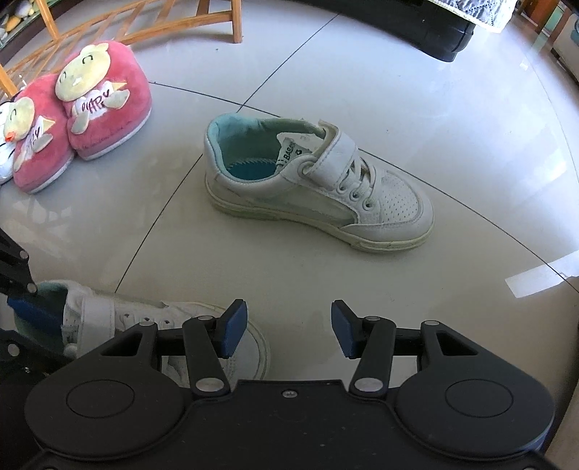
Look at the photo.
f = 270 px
[INFO] the point at (x=102, y=195) camera range (inches): 8.5
[INFO] the point at (x=452, y=292) vs the point at (x=519, y=188) nearer: point at (x=452, y=292)
[INFO] range to the point at (x=199, y=101) (inches): 10.2
